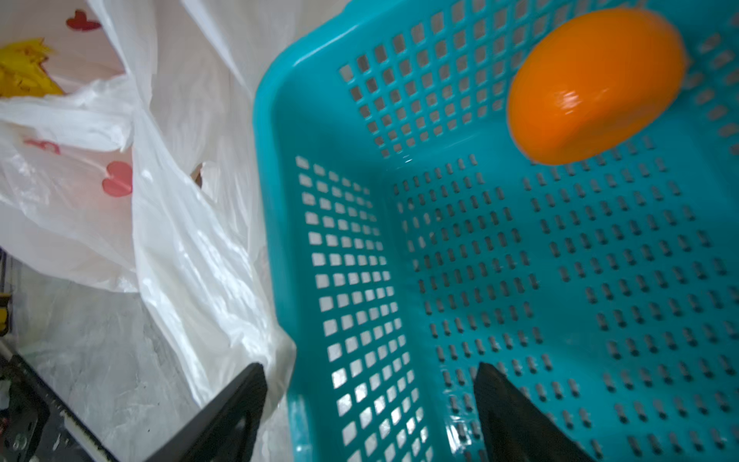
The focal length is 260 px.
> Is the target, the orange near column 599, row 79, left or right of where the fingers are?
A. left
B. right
B
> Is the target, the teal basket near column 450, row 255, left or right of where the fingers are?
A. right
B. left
A
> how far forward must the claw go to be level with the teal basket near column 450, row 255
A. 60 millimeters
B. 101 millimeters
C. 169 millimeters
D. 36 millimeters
B
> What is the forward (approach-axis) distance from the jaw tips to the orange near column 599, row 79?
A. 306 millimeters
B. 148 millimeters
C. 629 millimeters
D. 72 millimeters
D
